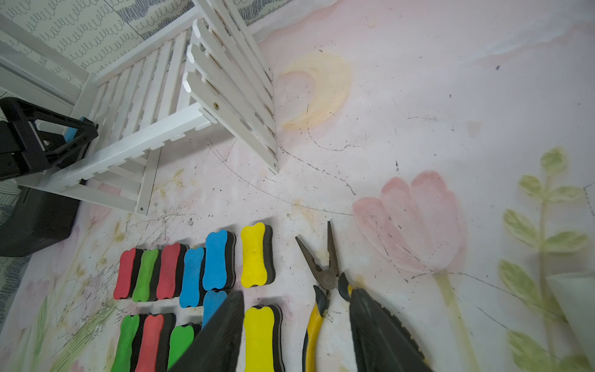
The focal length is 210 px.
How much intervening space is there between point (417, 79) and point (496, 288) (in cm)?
23.6

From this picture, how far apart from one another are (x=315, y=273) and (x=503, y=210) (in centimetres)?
19.0

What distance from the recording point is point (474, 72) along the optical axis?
253 millimetres

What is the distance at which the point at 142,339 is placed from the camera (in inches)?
11.29

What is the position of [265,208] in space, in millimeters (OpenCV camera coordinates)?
(-42, 35, 302)

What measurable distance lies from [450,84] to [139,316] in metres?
0.516

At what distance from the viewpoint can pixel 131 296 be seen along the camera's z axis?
1.086 ft

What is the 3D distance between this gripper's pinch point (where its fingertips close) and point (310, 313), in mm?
160

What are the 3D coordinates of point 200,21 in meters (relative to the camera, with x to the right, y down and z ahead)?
(-0.093, -0.147, 0.205)

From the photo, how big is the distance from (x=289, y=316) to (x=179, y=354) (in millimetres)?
148

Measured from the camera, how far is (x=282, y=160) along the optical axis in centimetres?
32.0

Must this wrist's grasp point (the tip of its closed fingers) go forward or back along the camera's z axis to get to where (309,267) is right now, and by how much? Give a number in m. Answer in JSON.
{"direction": "forward", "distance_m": 0.153}

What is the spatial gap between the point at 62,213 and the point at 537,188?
2.678 feet

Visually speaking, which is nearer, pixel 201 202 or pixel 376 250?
pixel 376 250

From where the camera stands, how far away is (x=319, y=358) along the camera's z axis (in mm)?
211

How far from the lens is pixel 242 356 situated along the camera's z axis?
0.795 ft

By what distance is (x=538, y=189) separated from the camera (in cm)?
19.2

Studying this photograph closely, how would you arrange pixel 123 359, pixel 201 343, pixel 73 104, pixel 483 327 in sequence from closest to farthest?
pixel 201 343 < pixel 483 327 < pixel 123 359 < pixel 73 104

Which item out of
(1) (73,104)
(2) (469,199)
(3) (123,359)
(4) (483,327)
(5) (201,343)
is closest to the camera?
(5) (201,343)

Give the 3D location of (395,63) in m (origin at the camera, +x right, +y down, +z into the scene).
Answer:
(0.147, -0.161, 0.303)

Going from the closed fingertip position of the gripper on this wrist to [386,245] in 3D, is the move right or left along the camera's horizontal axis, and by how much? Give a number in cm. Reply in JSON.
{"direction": "right", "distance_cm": 9.9}

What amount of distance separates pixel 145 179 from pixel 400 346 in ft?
1.589

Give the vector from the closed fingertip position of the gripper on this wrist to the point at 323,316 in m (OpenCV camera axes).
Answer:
(0.030, 0.079, 0.119)

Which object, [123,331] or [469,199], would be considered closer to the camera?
[469,199]

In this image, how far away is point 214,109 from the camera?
190mm

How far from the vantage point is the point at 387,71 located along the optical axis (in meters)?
0.303
